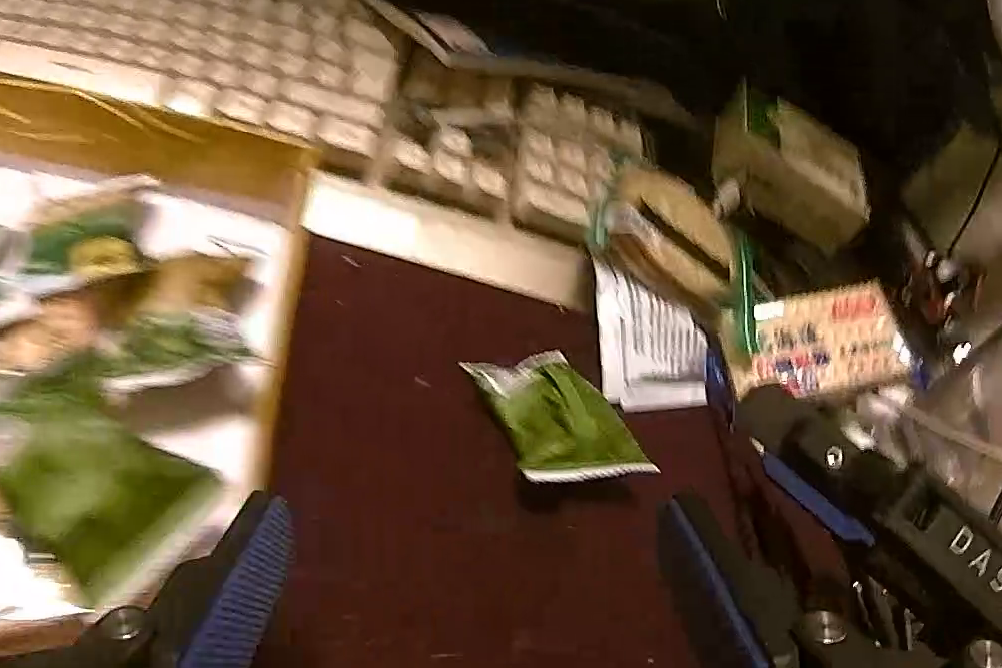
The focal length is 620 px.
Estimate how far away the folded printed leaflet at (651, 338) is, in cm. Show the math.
Physical span ~ 5.4 cm
Endpoints: (648, 288), (657, 409)
Apparent span = sqrt((657 - 648)**2 + (409 - 288)**2) = 121 px
Distance = focal length * physical span / apparent span = 620 * 5.4 / 121 = 27.7 cm
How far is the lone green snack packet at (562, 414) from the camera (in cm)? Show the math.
Physical span ~ 3.8 cm
Endpoints: (514, 449), (598, 389)
Apparent span = sqrt((598 - 514)**2 + (449 - 389)**2) = 103 px
Distance = focal length * physical span / apparent span = 620 * 3.8 / 103 = 22.9 cm
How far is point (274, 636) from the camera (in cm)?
15.3
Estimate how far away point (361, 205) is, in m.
0.258
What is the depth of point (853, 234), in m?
0.327
